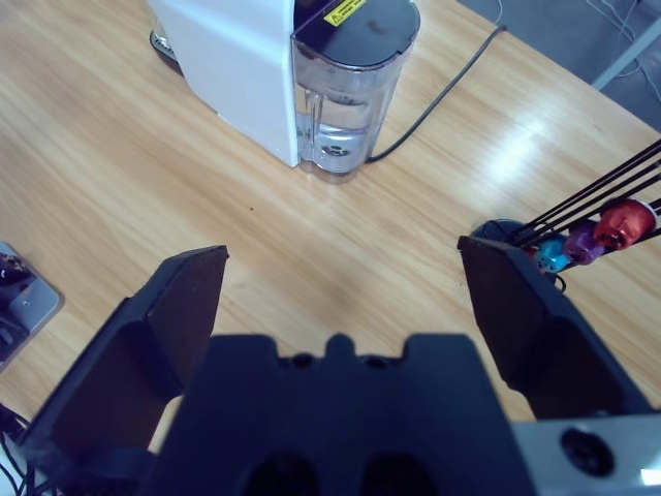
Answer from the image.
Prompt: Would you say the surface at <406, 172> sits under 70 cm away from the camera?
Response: yes

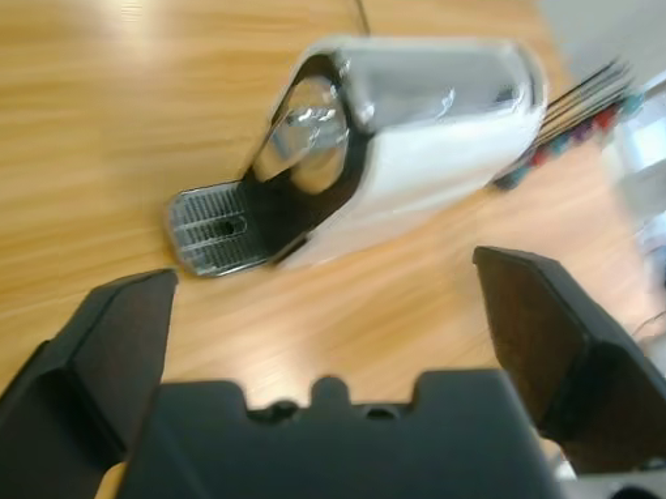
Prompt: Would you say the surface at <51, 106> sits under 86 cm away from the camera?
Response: yes

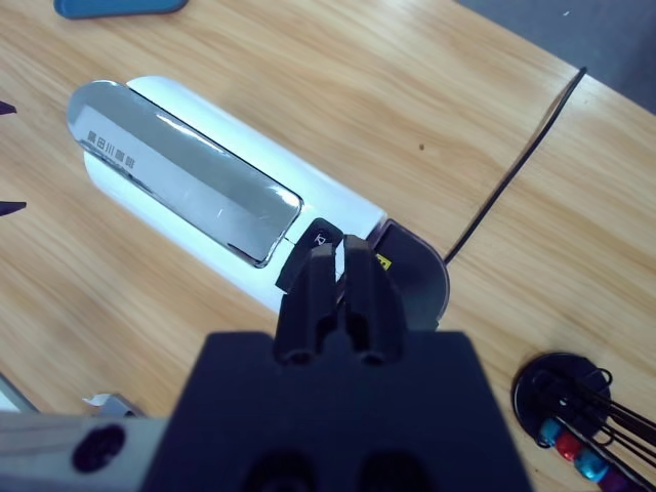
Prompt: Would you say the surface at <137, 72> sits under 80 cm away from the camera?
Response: yes

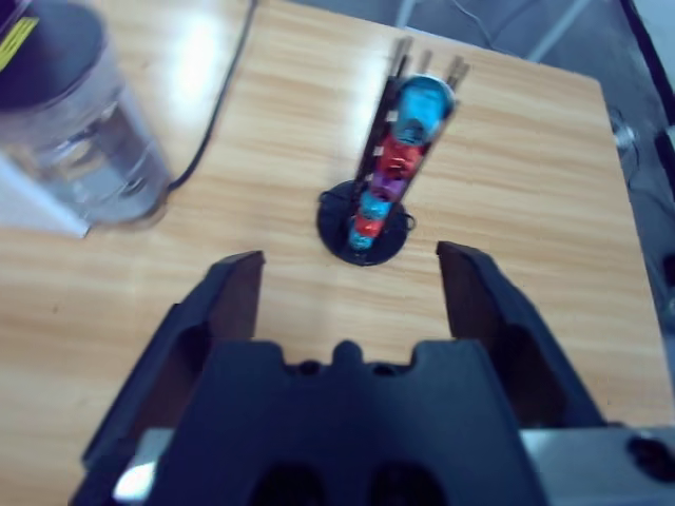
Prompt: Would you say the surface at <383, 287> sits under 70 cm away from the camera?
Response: yes

